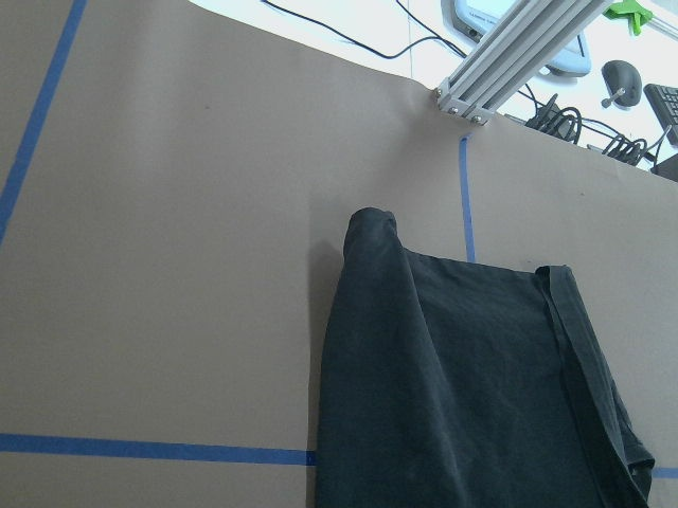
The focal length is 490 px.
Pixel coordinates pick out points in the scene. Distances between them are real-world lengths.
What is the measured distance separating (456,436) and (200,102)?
0.36 meters

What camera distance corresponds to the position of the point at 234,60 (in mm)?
470

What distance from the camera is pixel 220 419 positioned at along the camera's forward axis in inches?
13.53

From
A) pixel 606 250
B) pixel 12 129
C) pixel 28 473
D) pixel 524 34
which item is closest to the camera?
pixel 28 473

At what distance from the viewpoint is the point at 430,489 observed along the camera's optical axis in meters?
0.36

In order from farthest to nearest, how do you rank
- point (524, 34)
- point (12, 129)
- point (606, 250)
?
point (606, 250) > point (524, 34) > point (12, 129)

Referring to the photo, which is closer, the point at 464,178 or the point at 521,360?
the point at 521,360

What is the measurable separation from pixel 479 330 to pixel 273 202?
0.732 ft

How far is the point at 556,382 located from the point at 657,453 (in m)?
0.15

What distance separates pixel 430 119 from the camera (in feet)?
1.81

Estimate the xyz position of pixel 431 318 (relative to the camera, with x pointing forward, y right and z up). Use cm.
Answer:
(44.1, 8.3, -5.5)

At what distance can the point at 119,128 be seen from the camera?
0.40m

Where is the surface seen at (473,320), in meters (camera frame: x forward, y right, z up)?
(0.462, 0.125, -0.059)

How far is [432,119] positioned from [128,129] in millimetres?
321

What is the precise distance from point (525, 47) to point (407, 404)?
353 millimetres

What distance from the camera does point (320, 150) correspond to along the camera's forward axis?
47.3 centimetres

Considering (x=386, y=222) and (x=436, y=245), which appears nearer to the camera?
(x=386, y=222)

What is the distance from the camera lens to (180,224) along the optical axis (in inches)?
15.19

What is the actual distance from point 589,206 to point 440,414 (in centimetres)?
37.8

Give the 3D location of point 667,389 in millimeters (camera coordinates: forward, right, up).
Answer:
(550, 368, -149)

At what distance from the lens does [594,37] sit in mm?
1027

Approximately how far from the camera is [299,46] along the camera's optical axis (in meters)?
0.51

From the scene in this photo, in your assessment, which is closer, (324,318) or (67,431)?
(67,431)
